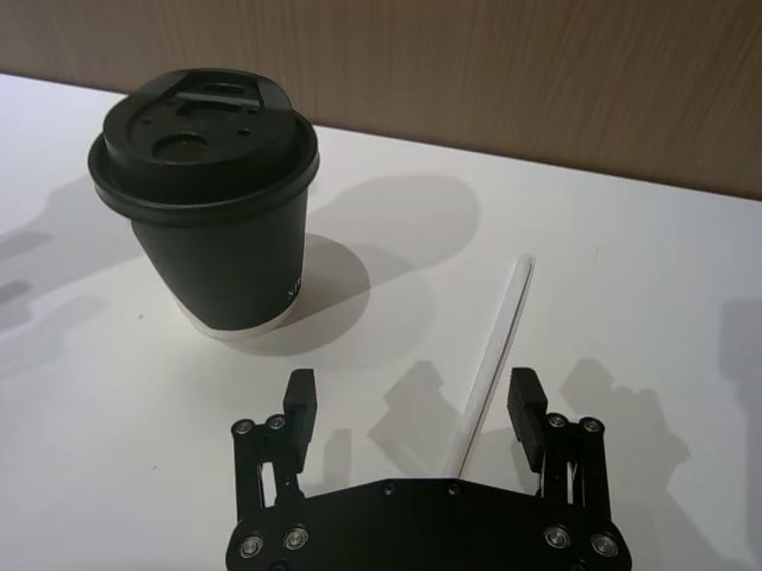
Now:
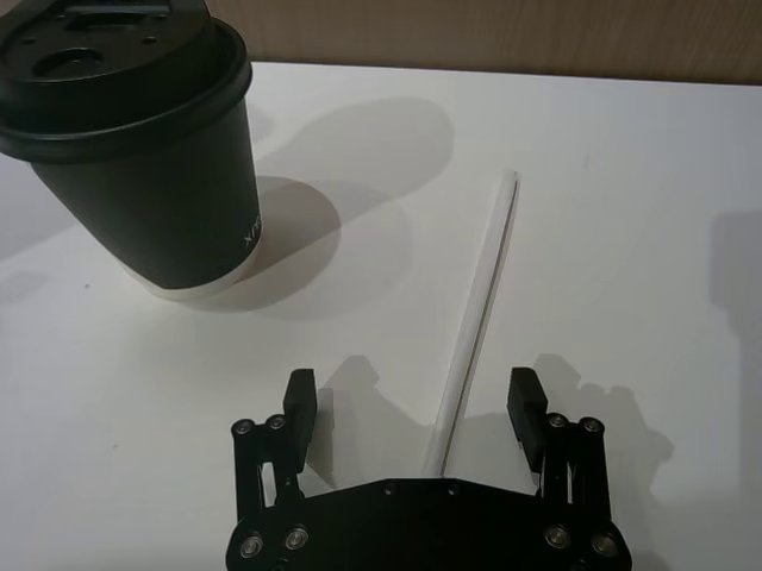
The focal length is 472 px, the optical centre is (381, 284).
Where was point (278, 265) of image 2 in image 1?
[312, 318]
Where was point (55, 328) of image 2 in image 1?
[111, 352]
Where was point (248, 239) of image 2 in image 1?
[290, 293]
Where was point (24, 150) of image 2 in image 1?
[128, 210]
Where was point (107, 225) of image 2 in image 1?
[180, 273]
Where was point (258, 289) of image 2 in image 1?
[293, 338]
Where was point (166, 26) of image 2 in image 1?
[257, 121]
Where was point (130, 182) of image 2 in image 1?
[210, 244]
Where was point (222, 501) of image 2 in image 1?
hidden
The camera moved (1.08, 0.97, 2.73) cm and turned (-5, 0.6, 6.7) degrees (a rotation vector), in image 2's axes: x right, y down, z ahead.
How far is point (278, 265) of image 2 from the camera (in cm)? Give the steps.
Match in image 1: (312, 318)
Lens distortion: small
Without the rotation = (312, 318) rotated by (5, -0.6, -6.7) degrees = (309, 285)
Shift in x = 309 - 278 = 31 px
Pixels from centre = 309 - 381 = -72 px
Depth = (focal length * move right - pixels from centre * move ahead) / shift = (472 * 1.08 - (-72) * 2.73) / 31 = (509.76 - (-196.56)) / 31 = 706.32 / 31 = 22.8 cm
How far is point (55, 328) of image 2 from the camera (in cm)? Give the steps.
Match in image 1: (111, 352)
Lens distortion: small
Without the rotation = (111, 352) rotated by (5, -0.6, -6.7) degrees = (115, 342)
Shift in x = 115 - 55 = 60 px
Pixels from centre = 115 - 381 = -266 px
Depth = (focal length * move right - pixels from centre * move ahead) / shift = (472 * 1.08 - (-266) * 2.73) / 60 = (509.76 - (-726.18)) / 60 = 1235.94 / 60 = 20.6 cm
